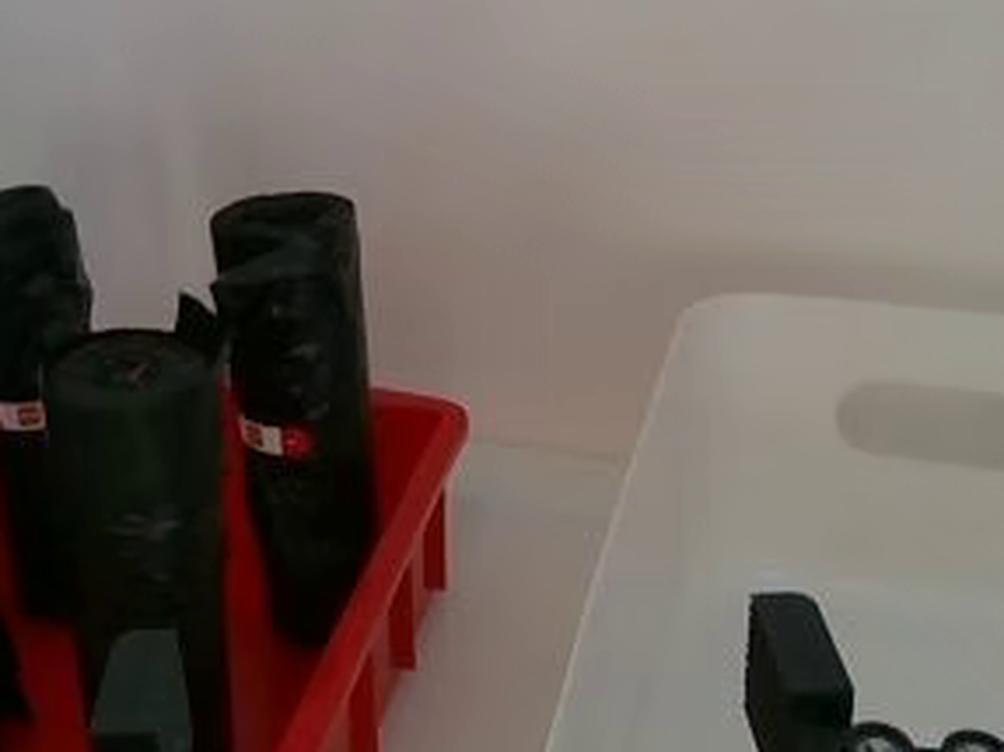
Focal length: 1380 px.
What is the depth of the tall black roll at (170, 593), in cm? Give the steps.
Actual size ≈ 3.8 cm
Edges: (78, 597), (225, 592)
Apparent size = √((225 − 78)² + (597 − 592)²) = 147 px
Depth = focal length × actual size / apparent size = 1380 × 3.8 / 147 = 35.7 cm
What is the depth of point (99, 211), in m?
0.646
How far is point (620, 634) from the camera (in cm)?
37.9
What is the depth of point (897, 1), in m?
0.510
